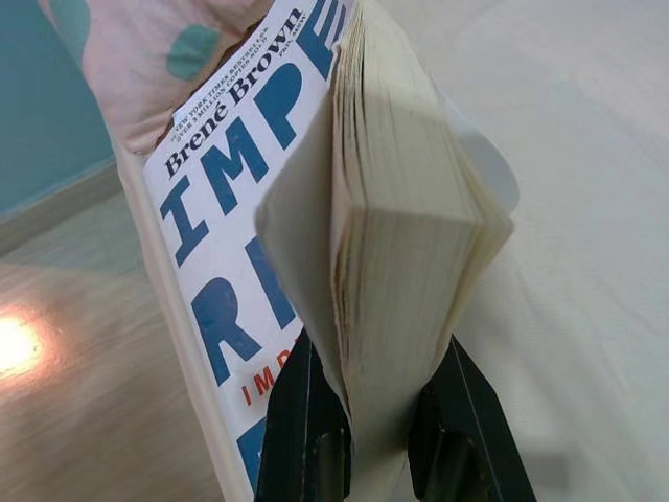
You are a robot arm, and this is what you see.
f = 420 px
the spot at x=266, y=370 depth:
5.3 inches.
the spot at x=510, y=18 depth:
8.3 inches.
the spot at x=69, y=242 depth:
33.5 inches.
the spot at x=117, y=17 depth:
8.3 inches.
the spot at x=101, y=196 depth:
33.6 inches.
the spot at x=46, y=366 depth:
28.1 inches.
